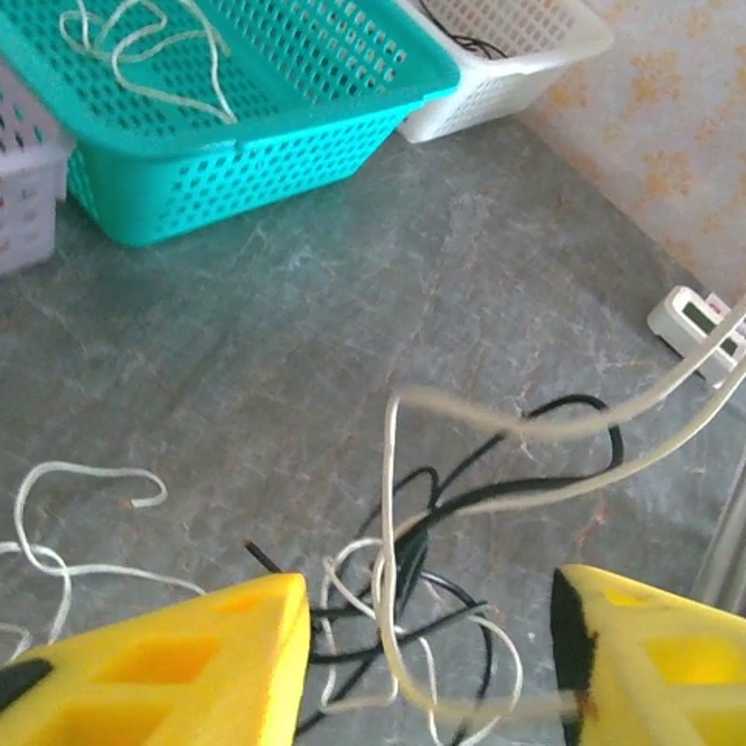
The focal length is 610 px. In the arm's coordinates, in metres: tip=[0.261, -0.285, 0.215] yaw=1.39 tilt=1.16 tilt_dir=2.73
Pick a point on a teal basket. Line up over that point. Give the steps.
Teal basket: pixel (322, 76)
Spot straight below the gripper: (205, 743)
Offset right in the image ≈ -0.012 m (measured in the arm's xy plane; from this camera angle, the point appears right of the landing spot)
Offset up in the image ≈ 0.421 m
Image right, in the arm's axes = (cos(yaw), sin(yaw)) = (cos(1.39), sin(1.39)) = (0.180, 0.984)
Image up, in the arm's axes = (-sin(yaw), cos(yaw)) = (-0.984, 0.180)
Move = offset right · image right + offset up · image up = -0.012 · (0.180, 0.984) + 0.421 · (-0.984, 0.180) = (-0.416, 0.064) m
Goal = tip + move = (0.261, -0.285) + (-0.416, 0.064) = (-0.155, -0.221) m
Length of the move = √((-0.416)² + 0.064²) = 0.421 m
Lined up before moving (within 0.02 m)? 0.421 ≥ 0.02, so no
